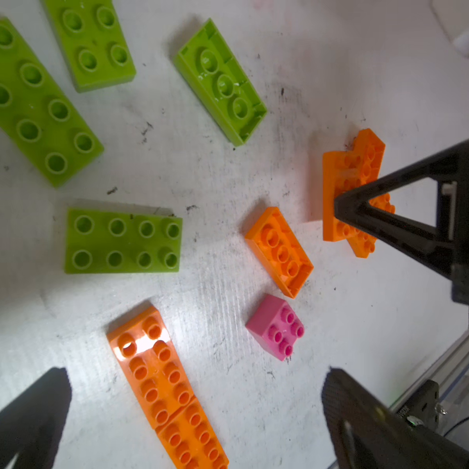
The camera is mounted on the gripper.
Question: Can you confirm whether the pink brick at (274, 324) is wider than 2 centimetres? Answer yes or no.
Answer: yes

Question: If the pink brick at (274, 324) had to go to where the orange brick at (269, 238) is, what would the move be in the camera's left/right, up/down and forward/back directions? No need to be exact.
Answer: left by 0 centimetres, then up by 6 centimetres, then forward by 1 centimetre

